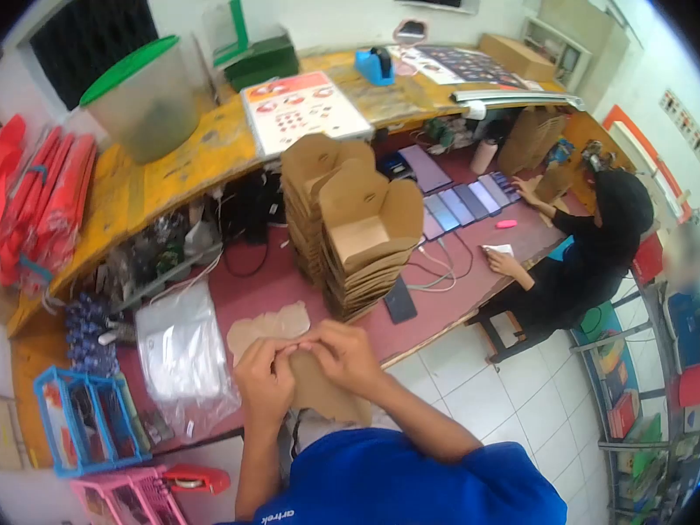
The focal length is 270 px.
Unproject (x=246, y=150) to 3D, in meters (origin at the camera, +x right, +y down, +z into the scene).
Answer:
(-0.192, -0.214, 0.449)

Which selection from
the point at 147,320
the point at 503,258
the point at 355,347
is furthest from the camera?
the point at 503,258

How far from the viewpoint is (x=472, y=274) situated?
809 mm

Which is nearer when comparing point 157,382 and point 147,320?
point 157,382

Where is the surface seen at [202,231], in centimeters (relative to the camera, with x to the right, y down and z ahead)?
(-47.7, -10.6, 77.7)

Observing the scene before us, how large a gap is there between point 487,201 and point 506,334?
70.9cm

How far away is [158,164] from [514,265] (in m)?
1.059

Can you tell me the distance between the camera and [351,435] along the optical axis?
400mm

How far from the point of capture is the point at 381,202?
0.406m

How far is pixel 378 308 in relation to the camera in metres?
0.768

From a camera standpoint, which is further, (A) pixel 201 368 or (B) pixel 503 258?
(B) pixel 503 258

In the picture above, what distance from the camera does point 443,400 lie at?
1333 millimetres

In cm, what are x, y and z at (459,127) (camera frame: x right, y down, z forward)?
(47.4, -58.2, 98.5)

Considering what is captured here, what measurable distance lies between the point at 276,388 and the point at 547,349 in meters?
1.829

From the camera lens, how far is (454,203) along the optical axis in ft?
3.003

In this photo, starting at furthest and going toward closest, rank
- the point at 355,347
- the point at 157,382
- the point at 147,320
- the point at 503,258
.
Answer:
the point at 503,258 → the point at 147,320 → the point at 157,382 → the point at 355,347

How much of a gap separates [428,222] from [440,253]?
0.113 meters

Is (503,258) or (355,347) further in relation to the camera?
(503,258)

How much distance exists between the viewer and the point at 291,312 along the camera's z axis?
0.741m

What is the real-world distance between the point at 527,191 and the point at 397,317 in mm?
798

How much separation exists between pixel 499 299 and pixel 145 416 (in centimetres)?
157.1

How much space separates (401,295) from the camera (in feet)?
2.533

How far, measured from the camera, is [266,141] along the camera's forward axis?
45.9 cm
